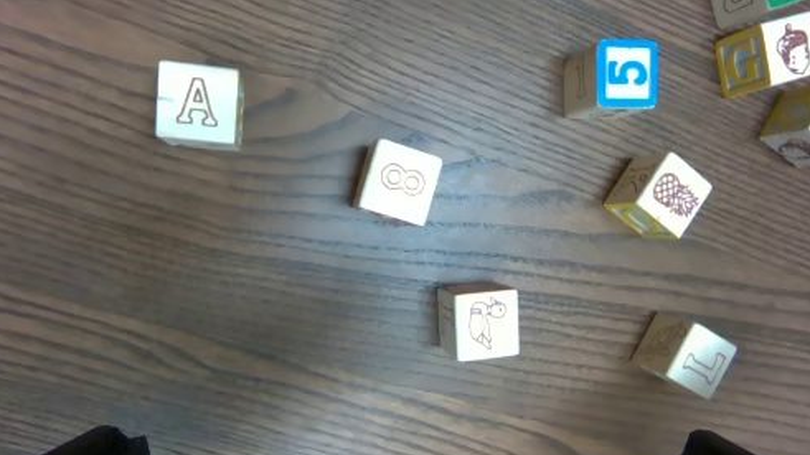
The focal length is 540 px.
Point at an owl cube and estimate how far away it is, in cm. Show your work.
Position in the image: (660, 193)
Endpoints: (635, 230), (683, 161)
Size in the image = √((683 - 635)² + (230 - 161)²) = 84 px
Actual size ≈ 4.0 cm
Depth = focal length · actual size / size in the image = 540 · 4.0 / 84 = 25.7 cm
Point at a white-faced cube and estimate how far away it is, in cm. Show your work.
Position in the image: (198, 89)
Endpoints: (156, 103), (240, 108)
Size in the image = √((240 - 156)² + (108 - 103)²) = 84 px
Actual size ≈ 3.2 cm
Depth = focal length · actual size / size in the image = 540 · 3.2 / 84 = 20.6 cm
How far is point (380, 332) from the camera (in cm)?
26.2
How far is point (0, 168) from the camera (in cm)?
22.5
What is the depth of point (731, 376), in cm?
30.3
